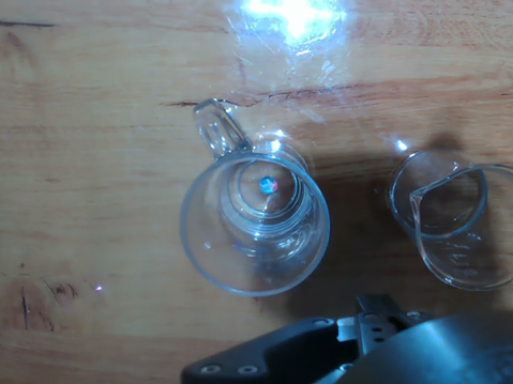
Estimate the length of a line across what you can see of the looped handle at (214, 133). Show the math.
True size ≈ 3.2 cm
Edges: (203, 141), (235, 120)
Size in the image = √((235 - 203)² + (141 - 120)²) = 38 px
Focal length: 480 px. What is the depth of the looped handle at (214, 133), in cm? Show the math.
Distance = focal length · true size / size in the image = 480 · 3.2 / 38 = 40.4 cm
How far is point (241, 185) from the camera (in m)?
0.408
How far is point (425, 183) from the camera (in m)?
0.416
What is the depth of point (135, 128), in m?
0.409
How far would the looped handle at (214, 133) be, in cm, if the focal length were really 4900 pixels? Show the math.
Distance = focal length · true size / size in the image = 4900 · 3.2 / 38 = 412.6 cm
